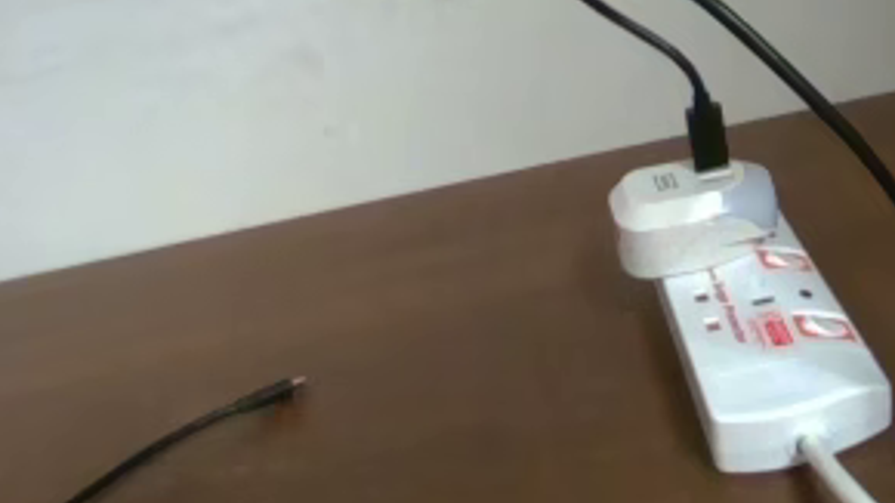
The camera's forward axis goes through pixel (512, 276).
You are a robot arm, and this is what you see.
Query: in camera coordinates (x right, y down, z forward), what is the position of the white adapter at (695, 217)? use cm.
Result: [7.6, -2.5, 41.7]
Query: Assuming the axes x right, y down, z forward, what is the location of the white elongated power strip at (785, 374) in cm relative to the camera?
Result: [9.6, 3.4, 35.4]
